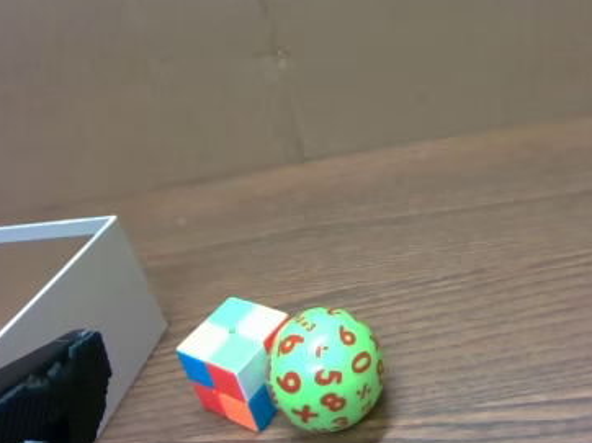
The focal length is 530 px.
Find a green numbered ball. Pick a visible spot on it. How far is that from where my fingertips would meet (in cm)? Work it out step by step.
Where the fingertips would meet: at (350, 362), depth ≈ 9.5 cm
Green numbered ball: at (326, 357), depth ≈ 27.4 cm
Ahead = object depth − fingertip depth = 27.4 − 9.5 = 17.9 cm
Right of the fingertips ≈ -1.3 cm
Down from the fingertips ≈ 6.3 cm
Distance = √(ahead² + right² + down²) = √(17.9² + (-1.3)² + 6.3²) = 19.0 cm
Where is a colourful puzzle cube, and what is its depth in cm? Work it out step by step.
Location: (223, 352)
Edge pixels: (222, 414), (236, 298)
Apparent size = √((236 − 222)² + (414 − 298)²) = 117 px
Actual size ≈ 6.9 cm
Distance from the camera = focal length × actual size ÷ apparent size = 530 × 6.9 ÷ 117 = 31.3 cm
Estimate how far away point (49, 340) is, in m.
0.298
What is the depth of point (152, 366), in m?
0.377
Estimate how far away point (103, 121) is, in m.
0.634
